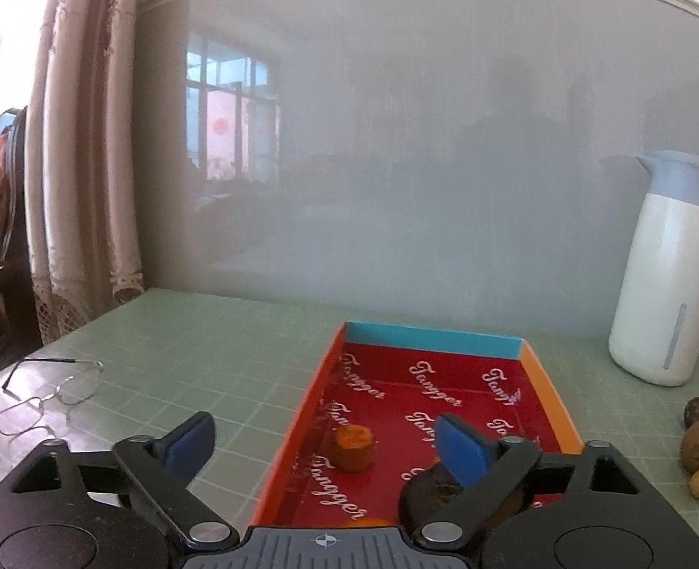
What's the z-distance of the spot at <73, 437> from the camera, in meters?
0.235m.
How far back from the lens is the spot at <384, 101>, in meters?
0.482m.
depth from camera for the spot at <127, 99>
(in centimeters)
51.9cm.
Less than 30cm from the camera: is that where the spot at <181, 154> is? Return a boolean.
False
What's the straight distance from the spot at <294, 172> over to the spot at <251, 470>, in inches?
16.2in.
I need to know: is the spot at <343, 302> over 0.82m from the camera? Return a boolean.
False
